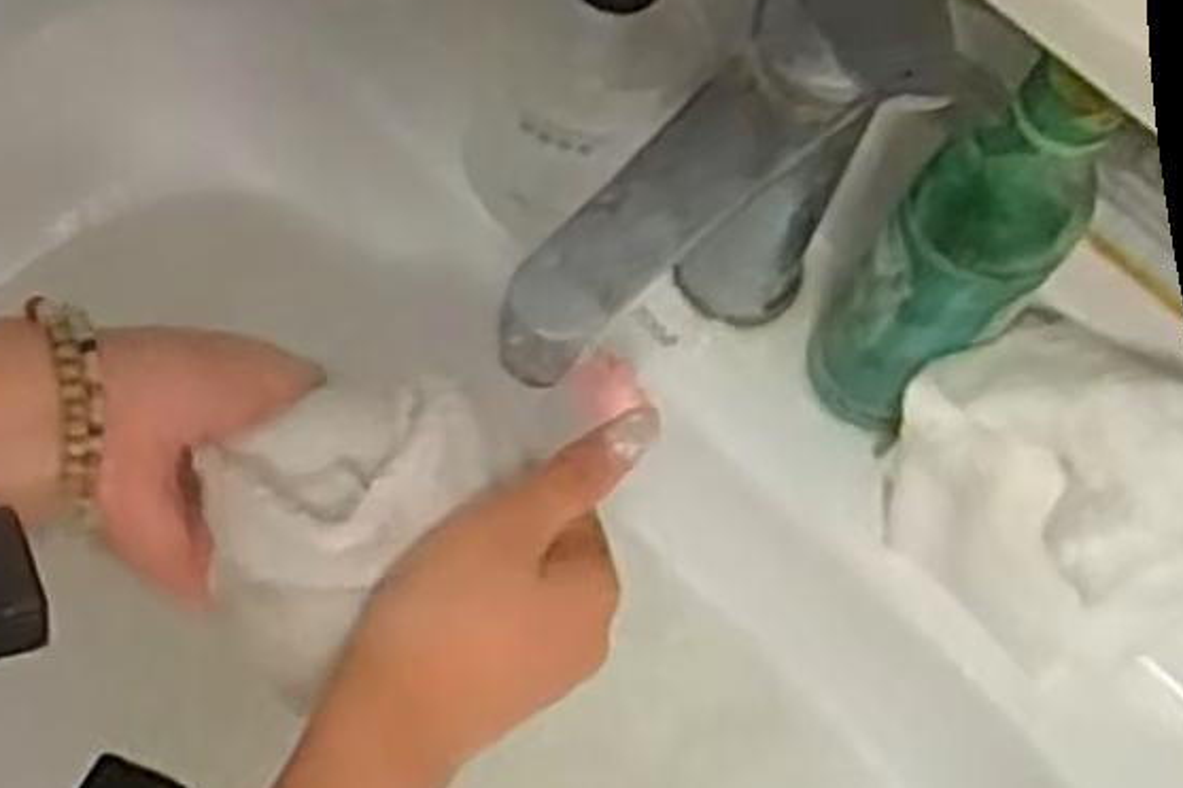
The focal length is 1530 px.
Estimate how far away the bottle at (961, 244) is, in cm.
47.0
